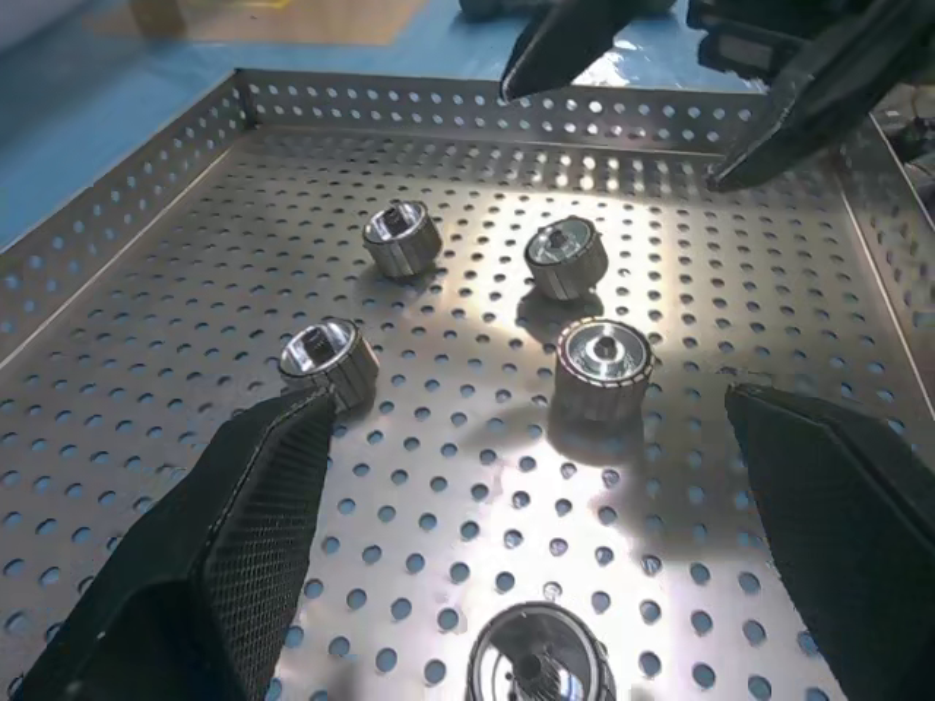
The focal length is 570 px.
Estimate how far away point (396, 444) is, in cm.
21.9
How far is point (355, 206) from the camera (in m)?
0.335
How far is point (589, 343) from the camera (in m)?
0.215
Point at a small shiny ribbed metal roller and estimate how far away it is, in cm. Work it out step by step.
Pixel: (566, 256)
Endpoints: (532, 273), (603, 245)
Apparent span = √((603 - 532)² + (273 - 245)²) = 76 px
Real span ≈ 3.4 cm
Depth = focal length × real span / apparent span = 570 × 3.4 / 76 = 25.5 cm
